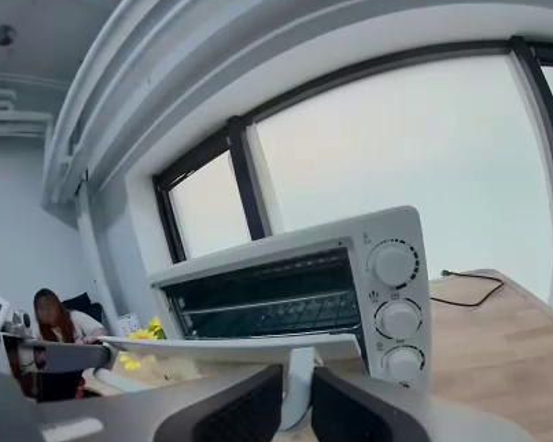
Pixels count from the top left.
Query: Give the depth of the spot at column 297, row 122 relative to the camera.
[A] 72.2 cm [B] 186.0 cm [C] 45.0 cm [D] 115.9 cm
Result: D
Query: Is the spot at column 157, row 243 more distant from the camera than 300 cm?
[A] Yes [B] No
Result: B
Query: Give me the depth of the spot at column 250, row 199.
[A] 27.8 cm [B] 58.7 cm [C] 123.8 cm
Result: C
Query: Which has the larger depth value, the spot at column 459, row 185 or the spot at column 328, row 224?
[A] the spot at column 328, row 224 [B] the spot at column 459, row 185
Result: B
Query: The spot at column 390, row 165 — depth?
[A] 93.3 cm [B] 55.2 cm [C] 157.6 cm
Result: A
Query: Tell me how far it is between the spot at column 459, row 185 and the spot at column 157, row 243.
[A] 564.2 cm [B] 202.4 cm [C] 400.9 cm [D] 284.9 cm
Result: B
